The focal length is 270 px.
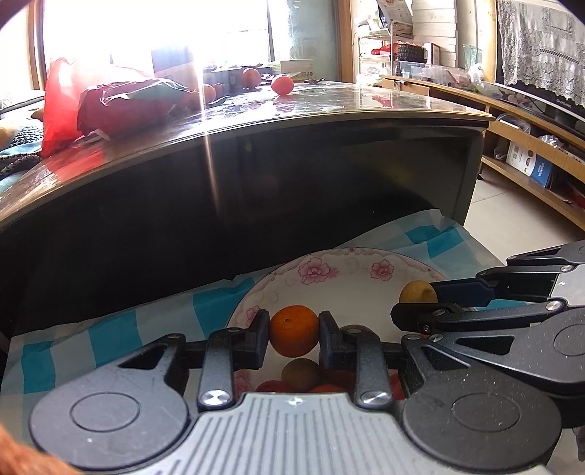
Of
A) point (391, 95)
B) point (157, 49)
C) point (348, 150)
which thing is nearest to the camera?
point (348, 150)

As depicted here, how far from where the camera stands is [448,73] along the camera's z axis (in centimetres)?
96.1

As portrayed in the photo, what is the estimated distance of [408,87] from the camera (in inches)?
48.21

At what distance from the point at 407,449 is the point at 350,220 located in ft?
0.739

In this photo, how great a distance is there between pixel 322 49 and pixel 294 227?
2.690 metres

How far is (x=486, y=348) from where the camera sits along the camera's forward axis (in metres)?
0.080

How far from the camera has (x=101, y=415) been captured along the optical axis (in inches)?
1.69

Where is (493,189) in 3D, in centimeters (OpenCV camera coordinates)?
(87.2, -28.1, 93.2)

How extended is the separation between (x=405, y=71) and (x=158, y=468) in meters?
1.752

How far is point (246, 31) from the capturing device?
5.820 feet

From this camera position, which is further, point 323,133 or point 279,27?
point 279,27

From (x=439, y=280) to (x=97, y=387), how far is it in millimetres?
213

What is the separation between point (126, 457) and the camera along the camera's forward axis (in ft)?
0.112

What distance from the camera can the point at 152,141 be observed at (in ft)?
0.518

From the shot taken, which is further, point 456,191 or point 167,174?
point 456,191

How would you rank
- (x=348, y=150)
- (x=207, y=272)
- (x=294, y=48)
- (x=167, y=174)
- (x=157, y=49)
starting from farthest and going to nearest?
(x=294, y=48)
(x=157, y=49)
(x=207, y=272)
(x=348, y=150)
(x=167, y=174)

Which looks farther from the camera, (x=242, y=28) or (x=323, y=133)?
(x=242, y=28)

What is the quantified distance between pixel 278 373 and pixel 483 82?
1473 millimetres

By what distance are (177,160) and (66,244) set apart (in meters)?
0.112

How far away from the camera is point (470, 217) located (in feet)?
2.571

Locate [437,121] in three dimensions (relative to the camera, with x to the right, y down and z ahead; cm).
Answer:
(13.3, -12.2, 20.5)

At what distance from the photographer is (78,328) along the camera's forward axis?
193 mm

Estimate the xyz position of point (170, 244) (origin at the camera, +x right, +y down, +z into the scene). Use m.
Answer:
(-0.094, -0.006, 0.193)
